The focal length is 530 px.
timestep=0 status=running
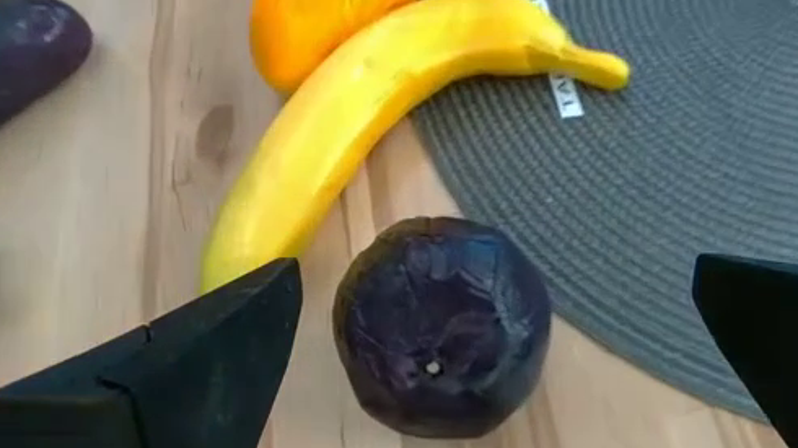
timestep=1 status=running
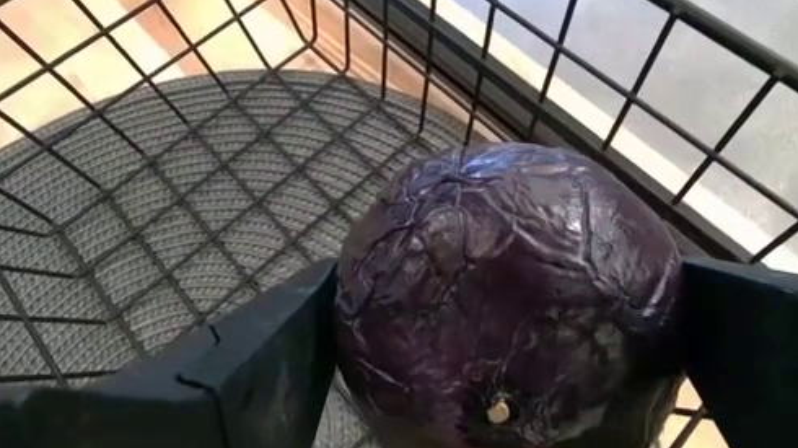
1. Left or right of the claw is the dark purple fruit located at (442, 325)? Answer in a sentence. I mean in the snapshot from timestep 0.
The side of the gripper that the dark purple fruit located at (442, 325) is on is the left.
